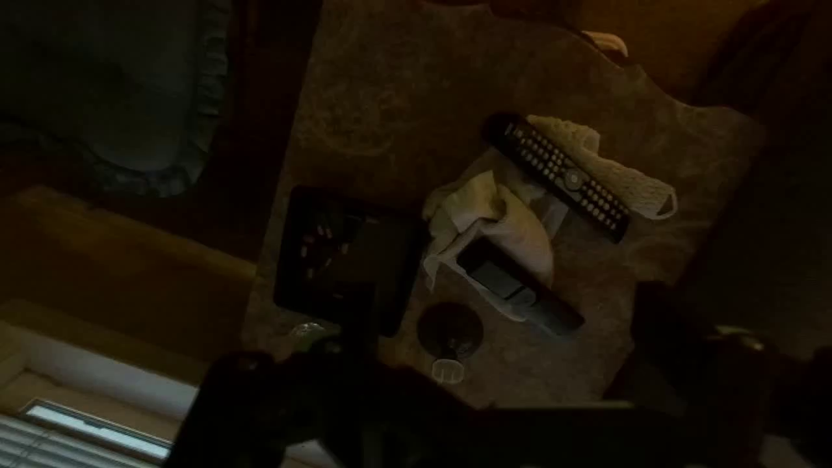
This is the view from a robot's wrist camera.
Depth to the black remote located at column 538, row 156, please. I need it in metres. 0.535 m.
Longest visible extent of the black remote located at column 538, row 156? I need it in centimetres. 21.2 cm.
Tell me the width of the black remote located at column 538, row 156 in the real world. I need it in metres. 0.045 m.
